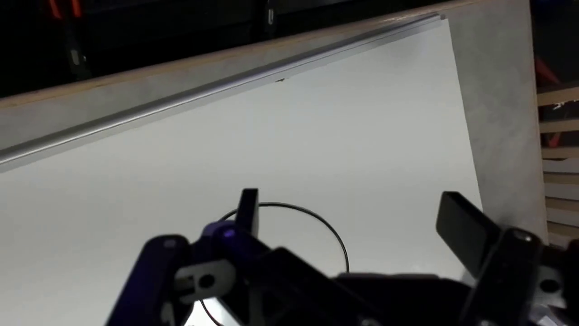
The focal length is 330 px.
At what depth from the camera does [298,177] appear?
49.6cm

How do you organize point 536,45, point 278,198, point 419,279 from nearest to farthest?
point 419,279 → point 278,198 → point 536,45

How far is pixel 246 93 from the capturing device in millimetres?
453

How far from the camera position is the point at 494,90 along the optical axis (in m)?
0.588

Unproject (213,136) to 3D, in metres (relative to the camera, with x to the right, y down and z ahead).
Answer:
(-0.105, -0.037, 0.449)

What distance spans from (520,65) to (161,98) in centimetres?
61.0

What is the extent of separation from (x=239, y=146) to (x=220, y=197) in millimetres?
75

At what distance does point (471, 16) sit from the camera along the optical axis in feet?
1.797

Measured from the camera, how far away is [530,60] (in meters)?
0.602

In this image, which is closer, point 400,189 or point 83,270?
point 83,270

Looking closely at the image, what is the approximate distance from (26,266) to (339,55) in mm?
492

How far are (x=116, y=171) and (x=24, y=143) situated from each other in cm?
10.2

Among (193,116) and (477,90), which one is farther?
(477,90)

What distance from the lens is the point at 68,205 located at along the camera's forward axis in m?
0.411

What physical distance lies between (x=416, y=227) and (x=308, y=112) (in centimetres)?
28.2

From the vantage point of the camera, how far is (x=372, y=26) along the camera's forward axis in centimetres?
49.7

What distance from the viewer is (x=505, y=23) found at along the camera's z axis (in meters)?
0.572

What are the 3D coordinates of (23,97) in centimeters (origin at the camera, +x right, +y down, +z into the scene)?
(-31.2, -7.8, 38.7)

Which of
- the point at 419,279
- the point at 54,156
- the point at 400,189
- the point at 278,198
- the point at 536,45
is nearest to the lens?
the point at 419,279

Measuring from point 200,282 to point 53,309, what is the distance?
0.438 metres

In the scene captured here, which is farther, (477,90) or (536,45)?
(536,45)

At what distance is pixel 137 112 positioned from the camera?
0.418m

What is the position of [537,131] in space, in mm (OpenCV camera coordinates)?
(469, -64, 633)
